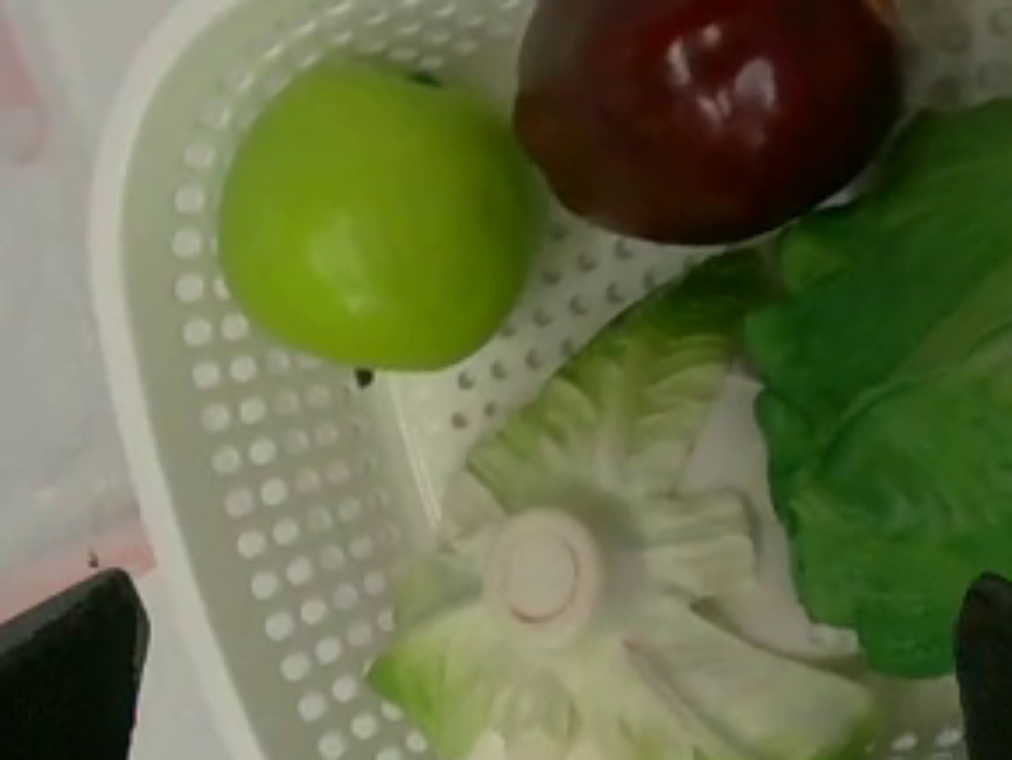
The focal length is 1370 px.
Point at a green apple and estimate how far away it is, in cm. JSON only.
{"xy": [376, 215], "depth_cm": 32.2}
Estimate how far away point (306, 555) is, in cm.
38.0
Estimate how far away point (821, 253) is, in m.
0.289
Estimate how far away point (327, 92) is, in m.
0.331
